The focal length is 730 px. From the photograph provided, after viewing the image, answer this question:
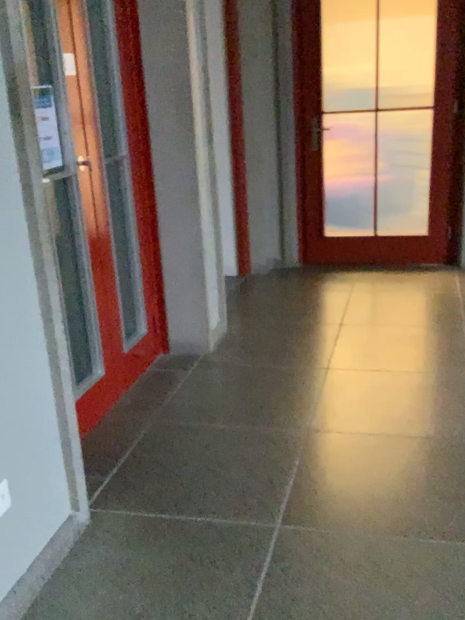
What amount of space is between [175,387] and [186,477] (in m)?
0.84

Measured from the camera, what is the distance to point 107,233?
336 cm

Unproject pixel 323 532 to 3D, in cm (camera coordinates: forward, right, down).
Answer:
(235, 29, 72)

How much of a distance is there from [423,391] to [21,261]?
6.42 ft

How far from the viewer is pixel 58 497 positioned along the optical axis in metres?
2.34

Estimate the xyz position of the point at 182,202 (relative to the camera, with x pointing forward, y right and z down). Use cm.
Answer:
(374, -25, -54)

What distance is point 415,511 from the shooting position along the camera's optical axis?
7.95 feet

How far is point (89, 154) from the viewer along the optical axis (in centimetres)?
310

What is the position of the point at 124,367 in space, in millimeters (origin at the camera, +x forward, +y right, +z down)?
(3459, -508, 270)

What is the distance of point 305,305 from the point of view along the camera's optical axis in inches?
183

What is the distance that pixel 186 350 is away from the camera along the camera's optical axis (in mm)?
3937

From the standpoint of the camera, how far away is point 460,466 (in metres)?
2.67

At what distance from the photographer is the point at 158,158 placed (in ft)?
11.8

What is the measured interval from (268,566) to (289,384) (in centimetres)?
135

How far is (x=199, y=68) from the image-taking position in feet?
12.1

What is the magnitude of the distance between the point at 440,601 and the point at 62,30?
2393 mm

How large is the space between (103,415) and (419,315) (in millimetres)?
2030
